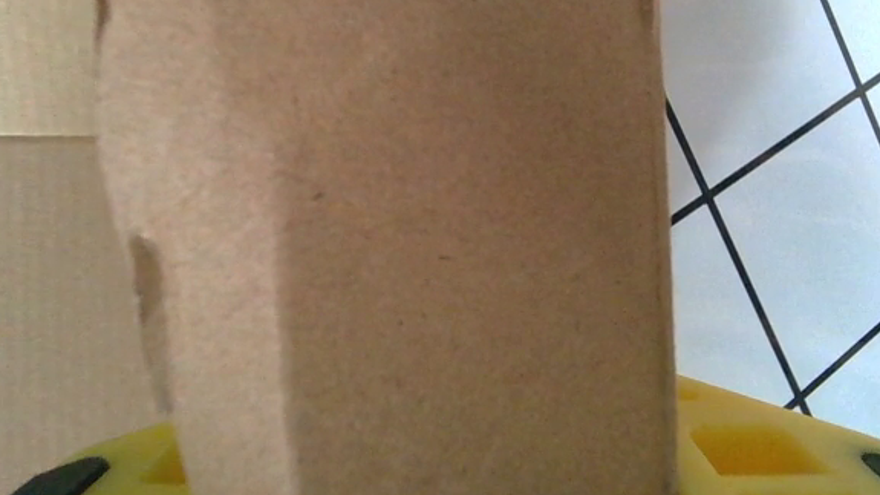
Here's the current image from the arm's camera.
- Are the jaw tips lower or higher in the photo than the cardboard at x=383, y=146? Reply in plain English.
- The jaw tips are lower in the photo.
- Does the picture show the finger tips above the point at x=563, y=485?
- Yes.
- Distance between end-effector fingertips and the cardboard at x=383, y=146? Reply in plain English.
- The distance from the fingertips to the cardboard at x=383, y=146 is 5.3 cm.
